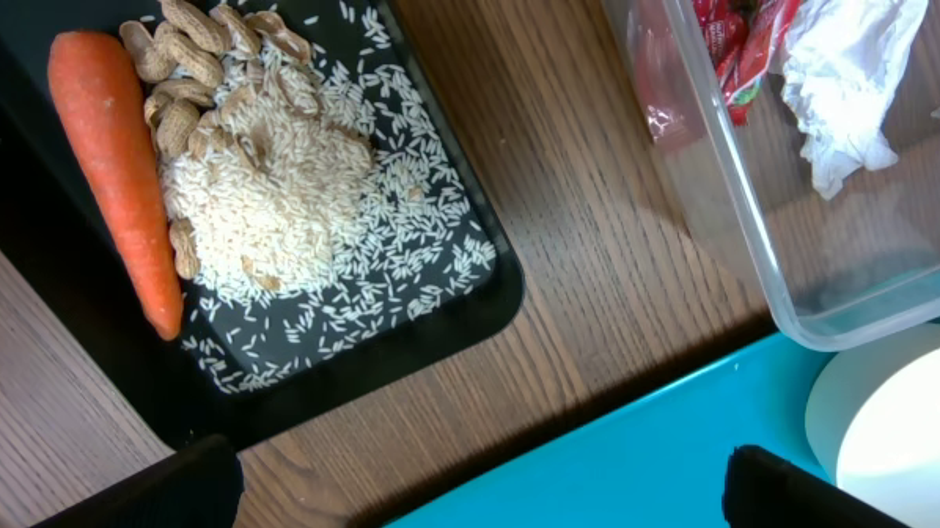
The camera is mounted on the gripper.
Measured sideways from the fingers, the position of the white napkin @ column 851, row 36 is 0.147 metres right.
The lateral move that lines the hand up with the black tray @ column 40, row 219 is 0.197 metres left.
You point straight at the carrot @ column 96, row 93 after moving 0.152 metres left and 0.052 metres up.
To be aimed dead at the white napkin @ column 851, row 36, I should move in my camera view up.
